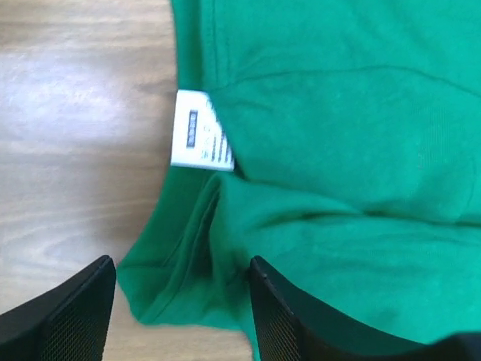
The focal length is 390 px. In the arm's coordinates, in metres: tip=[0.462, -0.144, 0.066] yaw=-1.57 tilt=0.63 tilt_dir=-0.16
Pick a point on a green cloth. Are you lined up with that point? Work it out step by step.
Green cloth: at (359, 88)
Spot straight below the gripper: (174, 238)
Offset right in the picture ≈ 0.084 m
Offset up in the picture ≈ 0.067 m
Picture right, in the arm's axes = (cos(yaw), sin(yaw)) = (cos(-1.57), sin(-1.57)) = (0.001, -1.000)
Picture up, in the arm's axes = (-sin(yaw), cos(yaw)) = (1.000, 0.001)
Move = offset right · picture right + offset up · picture up = 0.084 · (0.001, -1.000) + 0.067 · (1.000, 0.001) = (0.067, -0.084) m
Target = tip + move = (0.462, -0.144) + (0.067, -0.084) = (0.529, -0.228) m
Length of the move = √(0.067² + (-0.084)²) = 0.107 m
Lined up (within 0.02 m)? 0.107 ≥ 0.02, so no
